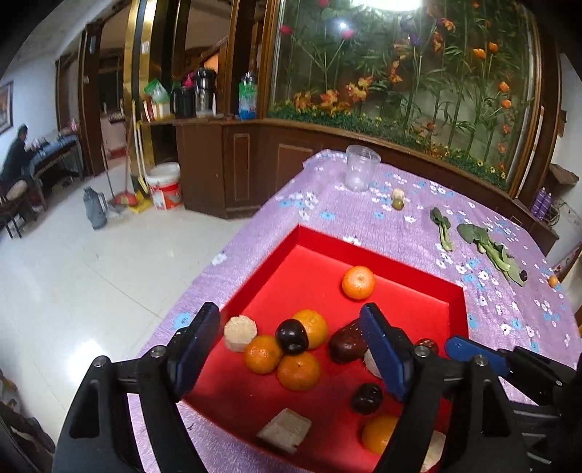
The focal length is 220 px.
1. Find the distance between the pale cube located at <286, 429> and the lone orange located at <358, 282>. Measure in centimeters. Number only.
16
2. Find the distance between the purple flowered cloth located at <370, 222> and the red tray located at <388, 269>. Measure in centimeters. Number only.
14
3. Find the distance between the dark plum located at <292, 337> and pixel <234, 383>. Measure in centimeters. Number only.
7
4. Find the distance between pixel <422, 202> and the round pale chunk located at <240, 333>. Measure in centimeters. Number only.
50
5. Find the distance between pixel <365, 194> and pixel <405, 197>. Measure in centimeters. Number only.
12
